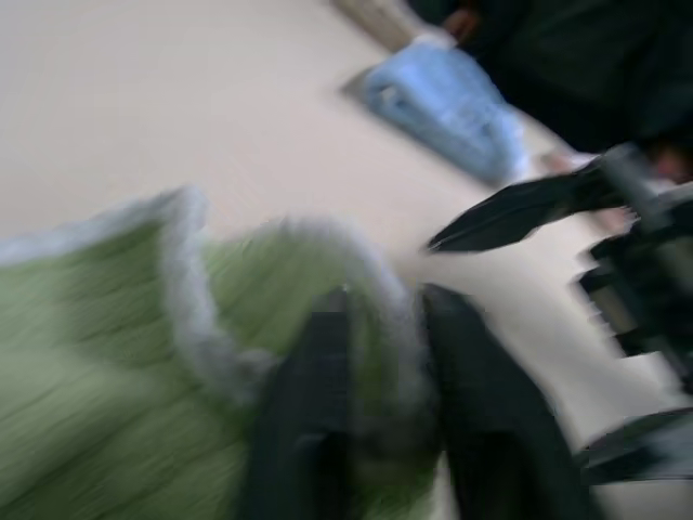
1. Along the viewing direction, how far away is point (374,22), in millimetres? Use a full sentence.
The z-distance from the camera to point (374,22) is 556 mm.
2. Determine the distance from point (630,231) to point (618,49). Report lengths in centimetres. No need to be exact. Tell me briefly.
Straight-line distance, point (630,231) to point (618,49): 89 cm.
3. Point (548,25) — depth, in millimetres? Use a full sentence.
From the viewpoint of this photo, point (548,25) is 843 mm away.
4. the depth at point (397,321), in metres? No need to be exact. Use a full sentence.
From where the picture was taken, point (397,321) is about 0.09 m away.
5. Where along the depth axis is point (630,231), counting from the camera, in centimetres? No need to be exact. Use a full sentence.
Point (630,231) sits 15 cm from the camera.
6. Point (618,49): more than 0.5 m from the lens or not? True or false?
true
